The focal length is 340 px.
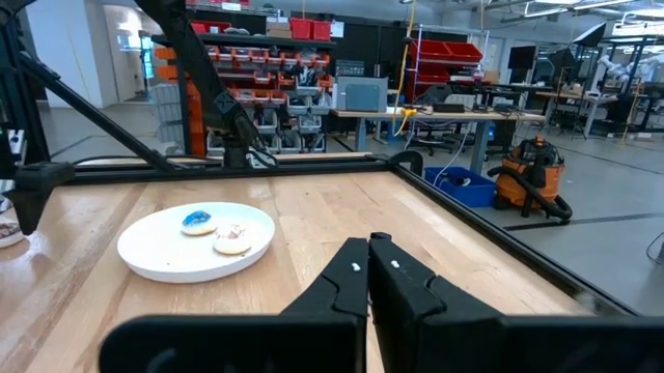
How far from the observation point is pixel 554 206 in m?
2.58

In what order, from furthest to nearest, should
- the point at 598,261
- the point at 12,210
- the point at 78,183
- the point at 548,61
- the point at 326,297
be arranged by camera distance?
the point at 548,61, the point at 598,261, the point at 78,183, the point at 12,210, the point at 326,297

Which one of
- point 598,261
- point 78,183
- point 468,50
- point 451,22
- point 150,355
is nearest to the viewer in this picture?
point 150,355

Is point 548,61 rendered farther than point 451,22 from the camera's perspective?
No

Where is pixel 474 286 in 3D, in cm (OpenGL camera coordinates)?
(16.9, -12.0, -40.2)

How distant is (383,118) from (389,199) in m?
1.75

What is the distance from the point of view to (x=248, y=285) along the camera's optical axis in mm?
384

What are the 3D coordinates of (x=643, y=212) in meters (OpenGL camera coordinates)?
(2.635, -0.221, -2.832)

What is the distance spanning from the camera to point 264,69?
2.34 meters

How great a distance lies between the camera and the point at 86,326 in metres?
0.31

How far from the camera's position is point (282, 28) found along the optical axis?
2.35 m

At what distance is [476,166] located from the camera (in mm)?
3219

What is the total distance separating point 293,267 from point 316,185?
308mm

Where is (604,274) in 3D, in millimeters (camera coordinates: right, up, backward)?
(1576, -509, -1940)

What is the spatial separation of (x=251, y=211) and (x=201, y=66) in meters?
0.29

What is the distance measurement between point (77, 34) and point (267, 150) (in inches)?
200.05

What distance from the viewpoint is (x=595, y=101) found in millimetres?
4674

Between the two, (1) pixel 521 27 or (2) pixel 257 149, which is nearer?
(2) pixel 257 149

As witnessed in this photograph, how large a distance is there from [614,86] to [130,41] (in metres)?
7.09

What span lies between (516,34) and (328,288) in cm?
614.0

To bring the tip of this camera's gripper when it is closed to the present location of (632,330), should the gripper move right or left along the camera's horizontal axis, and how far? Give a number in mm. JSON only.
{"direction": "right", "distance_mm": 21}

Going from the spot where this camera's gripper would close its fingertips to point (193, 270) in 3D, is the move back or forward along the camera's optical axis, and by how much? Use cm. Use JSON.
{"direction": "forward", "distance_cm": 26.1}

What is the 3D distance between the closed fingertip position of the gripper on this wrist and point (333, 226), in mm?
433

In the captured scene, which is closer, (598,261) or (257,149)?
(257,149)

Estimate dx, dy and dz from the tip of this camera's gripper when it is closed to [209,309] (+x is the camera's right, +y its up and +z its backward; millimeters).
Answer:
(-139, -107, -233)

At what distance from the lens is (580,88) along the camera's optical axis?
471.3cm

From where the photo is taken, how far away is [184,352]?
0.04m
